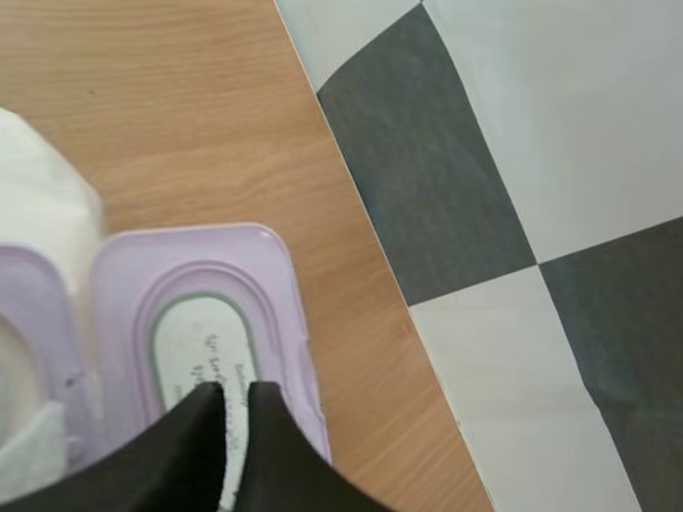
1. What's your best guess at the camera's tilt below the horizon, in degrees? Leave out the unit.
48
